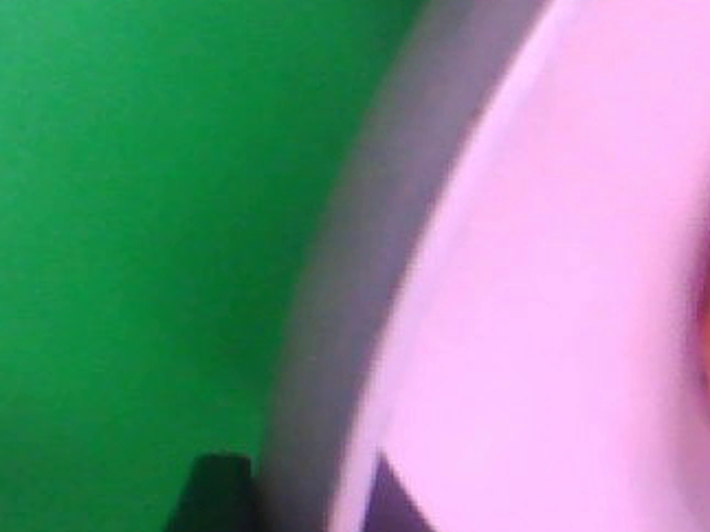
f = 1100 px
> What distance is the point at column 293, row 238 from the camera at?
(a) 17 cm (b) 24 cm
(b)
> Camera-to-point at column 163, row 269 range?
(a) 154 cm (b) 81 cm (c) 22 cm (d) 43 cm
(c)
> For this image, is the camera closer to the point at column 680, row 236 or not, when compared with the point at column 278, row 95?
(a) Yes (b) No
(a)
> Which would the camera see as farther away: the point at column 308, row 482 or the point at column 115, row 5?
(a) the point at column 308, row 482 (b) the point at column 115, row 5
(b)
